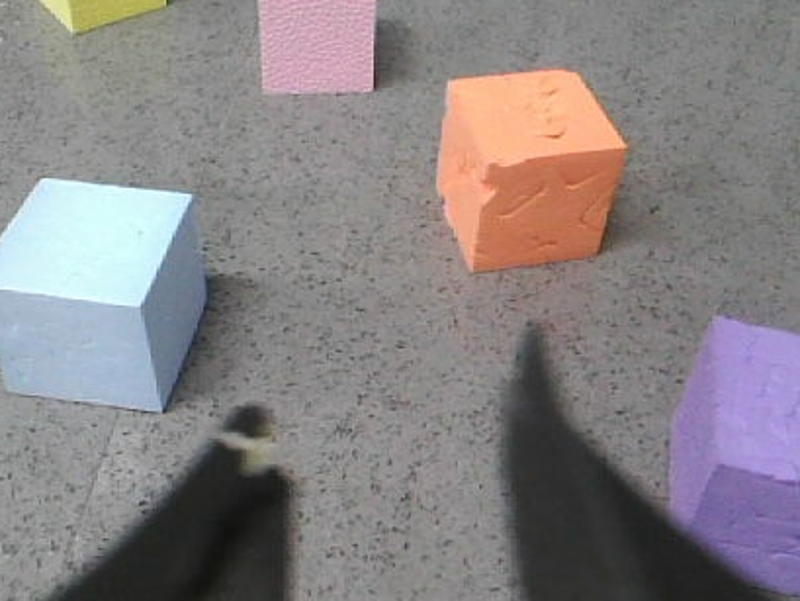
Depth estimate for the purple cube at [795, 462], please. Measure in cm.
28.0 centimeters
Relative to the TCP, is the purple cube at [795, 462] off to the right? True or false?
True
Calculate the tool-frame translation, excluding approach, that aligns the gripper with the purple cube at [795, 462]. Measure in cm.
Right: 11.8 centimeters, down: 9.7 centimeters
